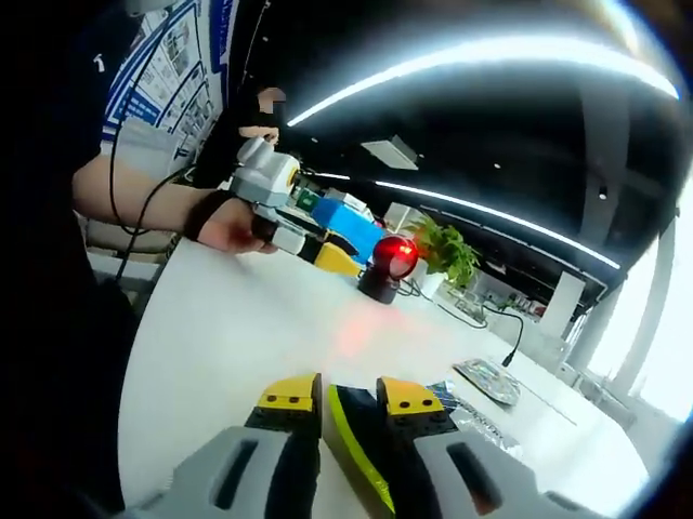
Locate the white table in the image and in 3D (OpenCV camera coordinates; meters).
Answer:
[217,346], at (-0.090, 0.051, 0.119)

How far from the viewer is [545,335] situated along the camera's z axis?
797 millimetres

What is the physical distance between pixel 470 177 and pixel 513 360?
12.232 feet

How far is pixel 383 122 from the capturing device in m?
3.284

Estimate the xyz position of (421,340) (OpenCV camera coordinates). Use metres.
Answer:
(0.097, 0.116, 0.339)

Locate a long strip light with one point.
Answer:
(476, 53)

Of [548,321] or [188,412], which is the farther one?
[548,321]

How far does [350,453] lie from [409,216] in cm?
534.0

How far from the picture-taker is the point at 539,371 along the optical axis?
1.818 feet

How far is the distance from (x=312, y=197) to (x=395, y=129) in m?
3.298

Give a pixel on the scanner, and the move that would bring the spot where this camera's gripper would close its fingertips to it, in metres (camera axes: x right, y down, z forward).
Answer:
(393, 257), offset (0.053, -0.071, 0.304)

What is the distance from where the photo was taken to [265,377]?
0.120 m

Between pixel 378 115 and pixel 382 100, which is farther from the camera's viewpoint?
pixel 378 115

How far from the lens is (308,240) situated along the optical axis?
0.762 feet

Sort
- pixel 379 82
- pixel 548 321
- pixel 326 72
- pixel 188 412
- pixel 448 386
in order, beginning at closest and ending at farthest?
pixel 188 412, pixel 448 386, pixel 379 82, pixel 326 72, pixel 548 321

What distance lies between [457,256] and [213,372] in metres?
0.865

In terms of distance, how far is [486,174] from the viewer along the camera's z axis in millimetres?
3045

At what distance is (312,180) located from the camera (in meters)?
6.189

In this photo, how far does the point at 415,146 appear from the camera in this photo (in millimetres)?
3505

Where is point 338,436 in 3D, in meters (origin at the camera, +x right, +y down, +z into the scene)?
(-0.012, 0.094, 0.101)
